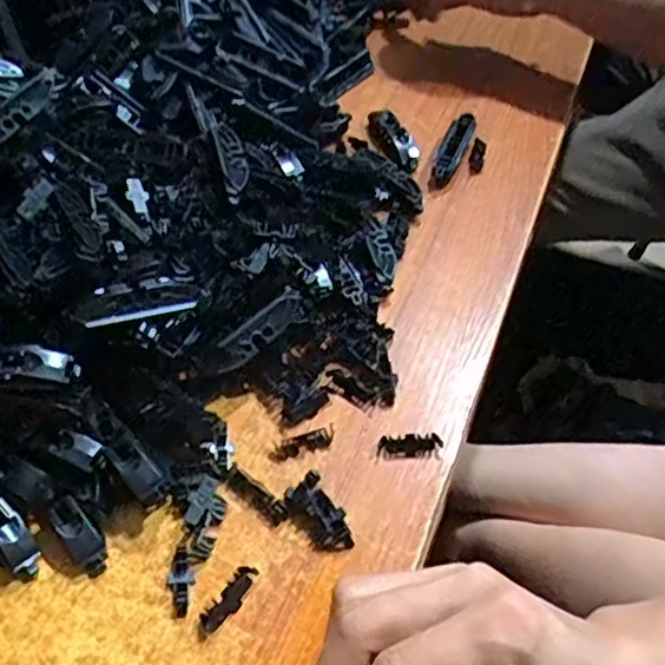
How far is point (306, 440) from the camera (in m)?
0.395
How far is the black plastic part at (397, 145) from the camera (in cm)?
56.3
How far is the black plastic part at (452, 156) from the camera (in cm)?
54.7
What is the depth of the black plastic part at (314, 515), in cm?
36.5
